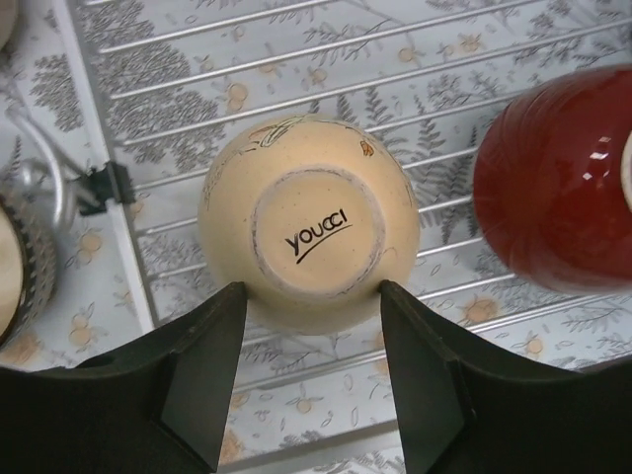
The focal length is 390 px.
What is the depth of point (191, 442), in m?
0.09
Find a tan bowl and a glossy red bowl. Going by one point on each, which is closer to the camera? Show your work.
Tan bowl: at (308, 217), depth ≈ 13.7 cm
Glossy red bowl: at (554, 170), depth ≈ 16.3 cm
Depths: 13.7 < 16.3
Closer: tan bowl
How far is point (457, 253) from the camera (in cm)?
25.3
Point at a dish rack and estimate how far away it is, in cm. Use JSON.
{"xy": [354, 443], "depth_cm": 16.0}
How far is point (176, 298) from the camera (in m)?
0.25
